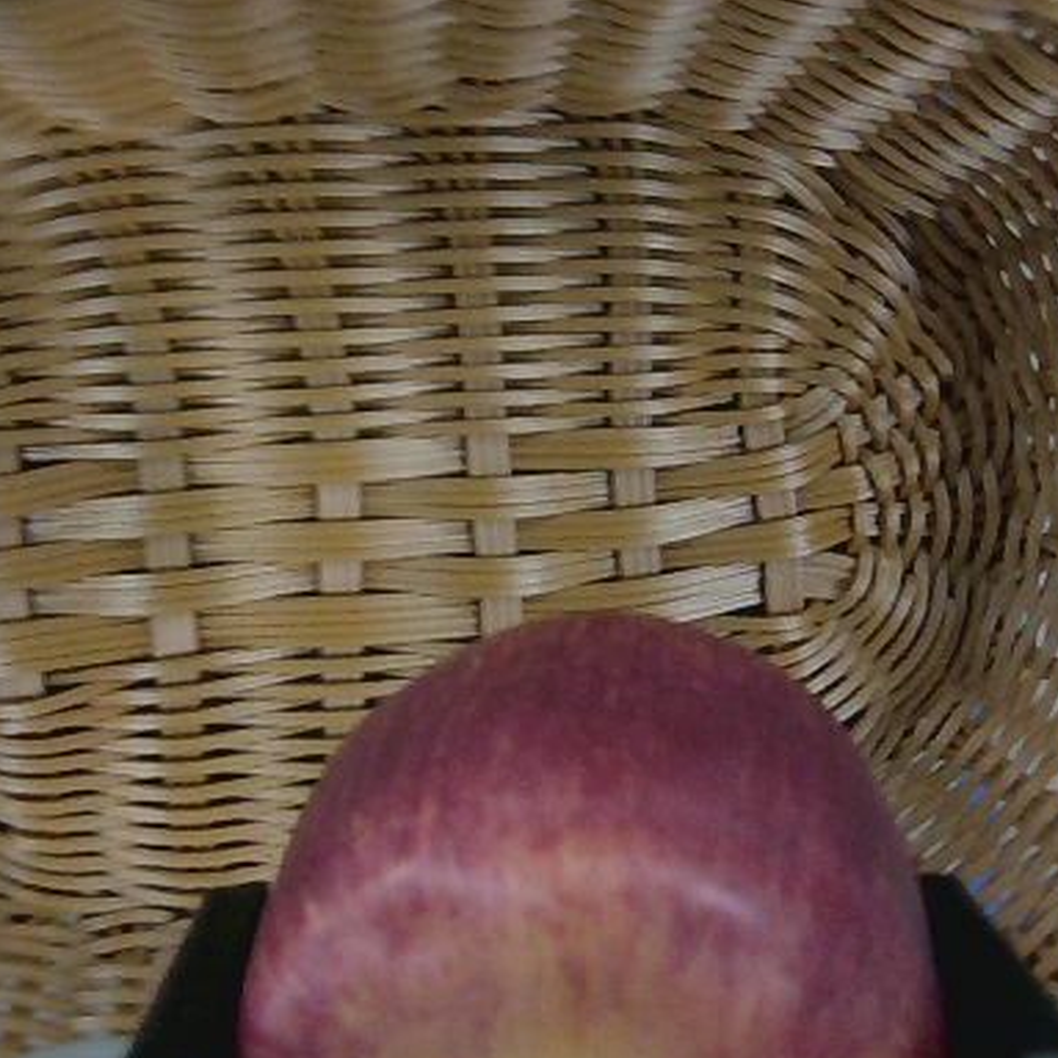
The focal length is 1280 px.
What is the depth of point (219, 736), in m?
0.27
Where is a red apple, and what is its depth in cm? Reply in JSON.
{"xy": [595, 890], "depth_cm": 10.7}
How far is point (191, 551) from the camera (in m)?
0.26
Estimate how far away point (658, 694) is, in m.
0.13
